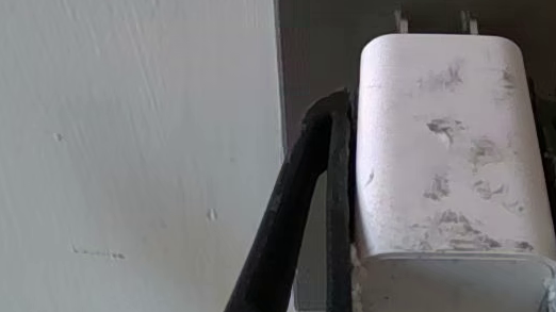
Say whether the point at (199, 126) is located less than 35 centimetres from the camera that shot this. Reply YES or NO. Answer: YES
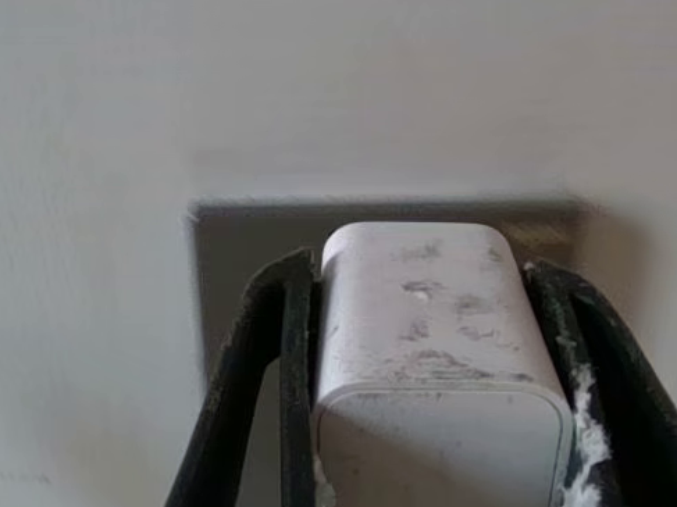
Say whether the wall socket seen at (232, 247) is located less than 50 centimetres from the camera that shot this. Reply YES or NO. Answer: YES
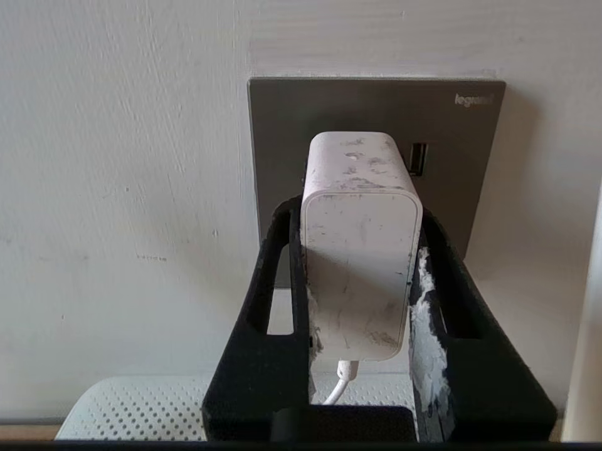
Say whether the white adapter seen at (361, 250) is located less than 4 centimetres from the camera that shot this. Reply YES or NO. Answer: NO
